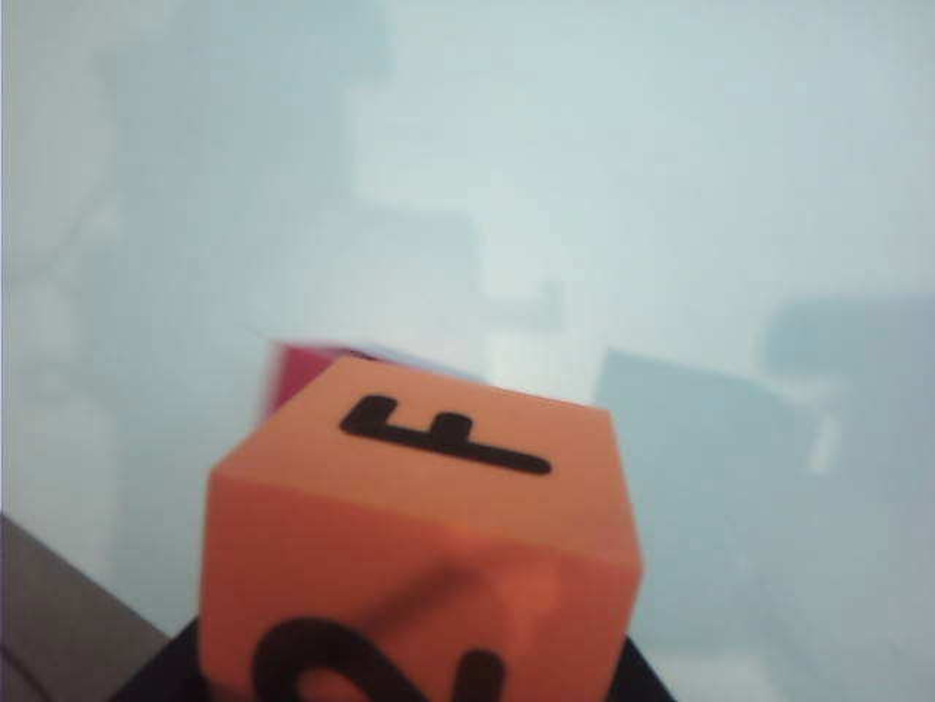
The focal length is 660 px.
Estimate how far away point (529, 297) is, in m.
0.25
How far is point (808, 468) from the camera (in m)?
0.23
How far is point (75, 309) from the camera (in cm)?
29.9
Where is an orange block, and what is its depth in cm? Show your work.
Position in the image: (425, 543)
Opposite edges: (205, 512), (634, 600)
Apparent size = √((634 − 205)² + (600 − 512)²) = 438 px
Physical size ≈ 5.2 cm
Depth = focal length × physical size ÷ apparent size = 660 × 5.2 ÷ 438 = 7.8 cm
